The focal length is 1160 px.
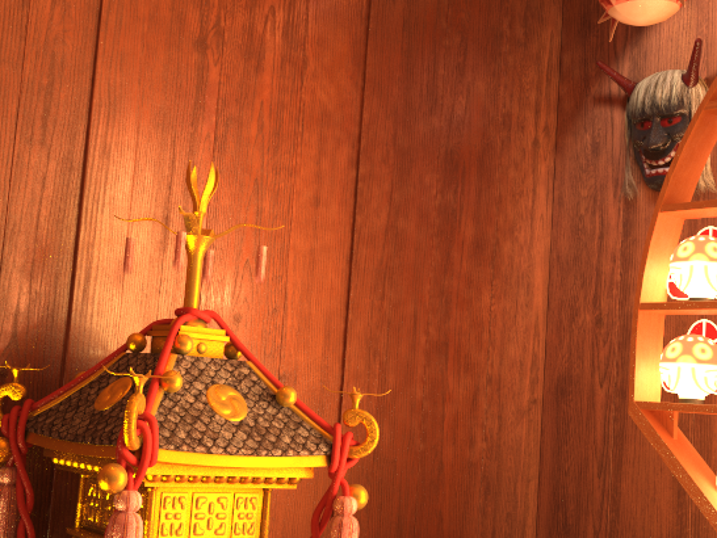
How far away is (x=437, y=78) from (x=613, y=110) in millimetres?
579

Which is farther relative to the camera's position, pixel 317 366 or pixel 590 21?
pixel 590 21

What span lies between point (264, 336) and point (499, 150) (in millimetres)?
1045

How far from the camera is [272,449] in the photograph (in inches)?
88.3

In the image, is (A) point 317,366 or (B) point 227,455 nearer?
(B) point 227,455

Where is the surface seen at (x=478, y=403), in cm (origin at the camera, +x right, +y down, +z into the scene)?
(35, 39, 342)

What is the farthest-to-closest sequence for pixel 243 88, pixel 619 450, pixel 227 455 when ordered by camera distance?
pixel 619 450 → pixel 243 88 → pixel 227 455

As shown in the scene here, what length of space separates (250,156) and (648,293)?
1.02 metres

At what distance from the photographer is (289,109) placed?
3.01 meters

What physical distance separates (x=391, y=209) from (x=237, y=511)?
46.2 inches

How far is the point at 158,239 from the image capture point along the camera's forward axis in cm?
273

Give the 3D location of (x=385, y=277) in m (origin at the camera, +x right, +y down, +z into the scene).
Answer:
(0.07, 0.02, 3.19)

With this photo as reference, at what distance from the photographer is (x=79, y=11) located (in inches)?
103

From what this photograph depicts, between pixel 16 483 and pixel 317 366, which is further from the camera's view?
pixel 317 366

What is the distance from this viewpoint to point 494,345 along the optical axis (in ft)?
11.4

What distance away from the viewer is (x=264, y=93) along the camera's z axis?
2955 millimetres

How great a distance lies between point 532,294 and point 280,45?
1.16 m

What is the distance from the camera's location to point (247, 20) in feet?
9.61

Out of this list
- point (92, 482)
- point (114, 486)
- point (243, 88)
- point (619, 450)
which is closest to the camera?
point (114, 486)

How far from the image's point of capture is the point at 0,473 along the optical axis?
7.83 feet

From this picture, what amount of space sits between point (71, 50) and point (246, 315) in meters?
0.77

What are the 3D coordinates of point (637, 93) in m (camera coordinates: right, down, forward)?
(0.81, -0.51, 3.39)

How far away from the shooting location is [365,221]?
3.15m
